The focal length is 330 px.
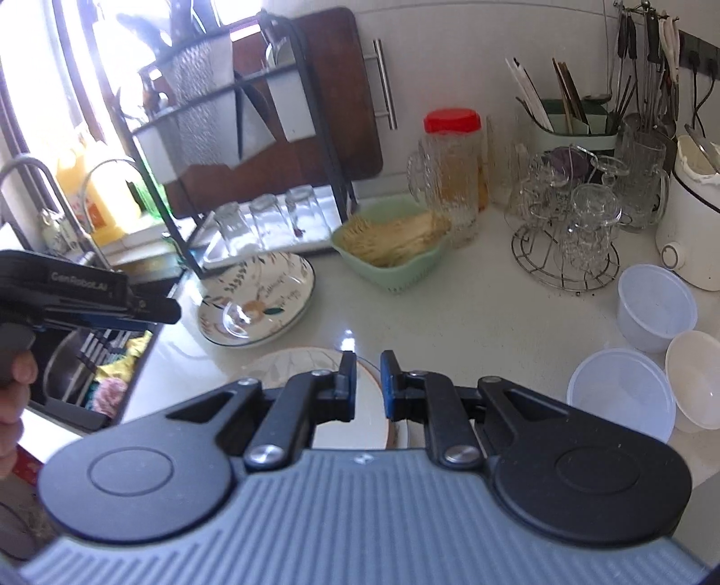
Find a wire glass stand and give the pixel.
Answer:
[571, 284]

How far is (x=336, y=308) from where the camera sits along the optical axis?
43.7cm

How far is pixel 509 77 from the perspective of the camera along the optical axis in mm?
454

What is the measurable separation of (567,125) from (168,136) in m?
0.639

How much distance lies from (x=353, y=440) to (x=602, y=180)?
1.502 feet

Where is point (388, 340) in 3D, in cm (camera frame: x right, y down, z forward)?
(3.0, 7.6, 37.9)

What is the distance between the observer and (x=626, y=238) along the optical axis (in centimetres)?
41.1

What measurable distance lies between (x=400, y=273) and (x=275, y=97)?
0.277 m

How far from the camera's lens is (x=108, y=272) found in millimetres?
140

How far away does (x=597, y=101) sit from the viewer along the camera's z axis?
1.392 ft

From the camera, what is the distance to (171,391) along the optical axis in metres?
0.374

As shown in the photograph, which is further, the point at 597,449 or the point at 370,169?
the point at 370,169

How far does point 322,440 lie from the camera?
0.292 m

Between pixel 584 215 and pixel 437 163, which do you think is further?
pixel 437 163

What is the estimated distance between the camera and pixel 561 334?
32.7 centimetres

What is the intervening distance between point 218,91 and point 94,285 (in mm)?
336

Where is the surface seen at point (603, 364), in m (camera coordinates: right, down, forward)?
(0.230, 0.085, 0.246)

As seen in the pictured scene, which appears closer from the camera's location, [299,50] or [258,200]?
[299,50]
